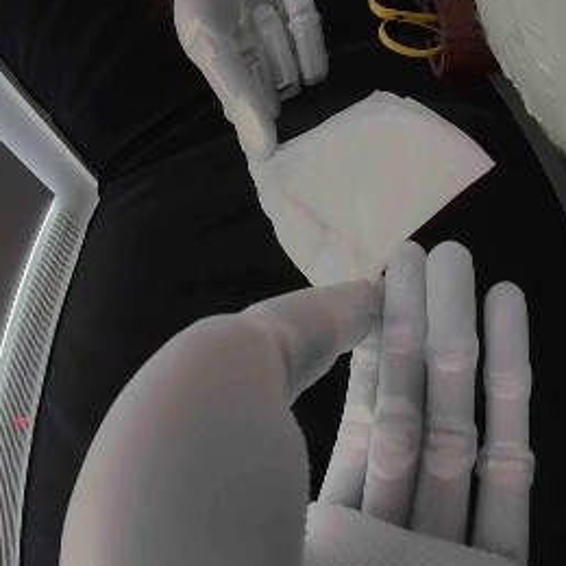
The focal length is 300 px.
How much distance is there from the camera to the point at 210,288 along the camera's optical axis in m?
0.80

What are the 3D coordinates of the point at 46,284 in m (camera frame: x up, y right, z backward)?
(0.054, -1.038, -1.093)

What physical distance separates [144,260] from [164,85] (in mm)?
556

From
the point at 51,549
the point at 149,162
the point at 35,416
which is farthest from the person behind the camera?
the point at 149,162

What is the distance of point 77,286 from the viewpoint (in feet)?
3.79

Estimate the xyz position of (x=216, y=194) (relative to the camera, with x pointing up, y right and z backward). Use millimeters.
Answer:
(231, -212, -951)

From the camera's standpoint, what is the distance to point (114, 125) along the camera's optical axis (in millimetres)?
1178

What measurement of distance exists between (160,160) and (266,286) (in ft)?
2.71

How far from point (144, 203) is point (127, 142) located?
327mm

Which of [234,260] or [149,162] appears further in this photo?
[149,162]

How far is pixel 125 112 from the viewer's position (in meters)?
1.13

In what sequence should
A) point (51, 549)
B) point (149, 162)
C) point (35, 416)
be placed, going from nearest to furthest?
point (51, 549) → point (35, 416) → point (149, 162)

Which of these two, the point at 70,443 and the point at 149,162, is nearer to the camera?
the point at 70,443

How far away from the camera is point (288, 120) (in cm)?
91.8

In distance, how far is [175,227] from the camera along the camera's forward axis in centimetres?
98.0

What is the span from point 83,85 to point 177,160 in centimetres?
51.2

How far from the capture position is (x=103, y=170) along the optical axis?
1367 mm

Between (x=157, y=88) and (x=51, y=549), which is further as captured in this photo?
(x=157, y=88)

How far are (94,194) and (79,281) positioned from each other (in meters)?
0.41

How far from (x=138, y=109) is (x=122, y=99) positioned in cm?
7.6

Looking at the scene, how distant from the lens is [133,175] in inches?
50.45

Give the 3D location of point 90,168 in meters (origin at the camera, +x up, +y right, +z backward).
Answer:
(0.510, -0.969, -1.336)

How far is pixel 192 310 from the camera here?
798mm
